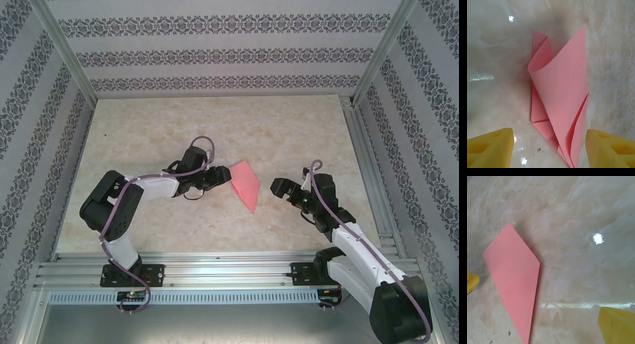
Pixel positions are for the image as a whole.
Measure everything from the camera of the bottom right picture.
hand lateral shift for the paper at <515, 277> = Left 1 inch.
